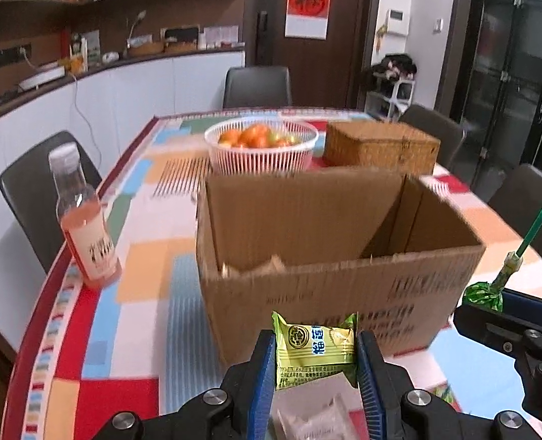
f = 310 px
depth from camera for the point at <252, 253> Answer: 35.9 centimetres
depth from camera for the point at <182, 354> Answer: 30.1 centimetres
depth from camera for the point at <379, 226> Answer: 36.7 centimetres
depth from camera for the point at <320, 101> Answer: 249.2 centimetres
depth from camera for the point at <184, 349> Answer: 30.7 centimetres
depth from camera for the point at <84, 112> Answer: 138.9 centimetres
